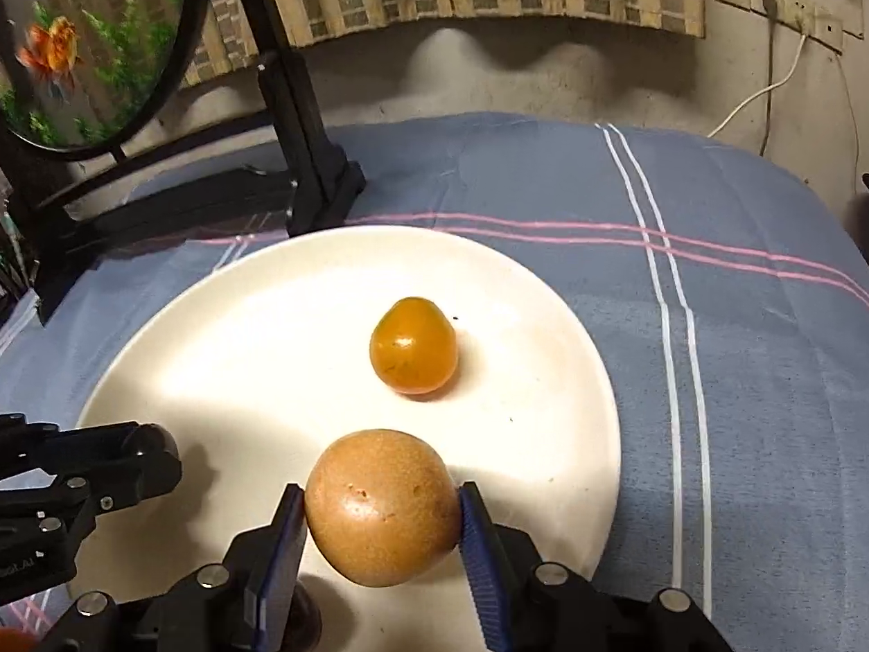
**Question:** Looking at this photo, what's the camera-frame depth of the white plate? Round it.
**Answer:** Approx. 22 cm.

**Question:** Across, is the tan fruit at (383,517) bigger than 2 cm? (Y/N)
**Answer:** Y.

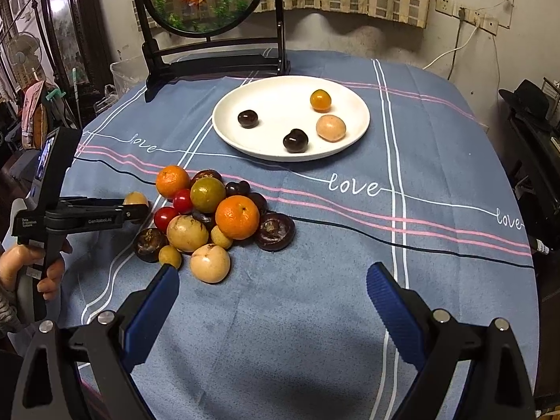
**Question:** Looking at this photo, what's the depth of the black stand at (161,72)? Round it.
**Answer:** Approx. 54 cm.

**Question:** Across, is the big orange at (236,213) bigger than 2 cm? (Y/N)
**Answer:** Y.

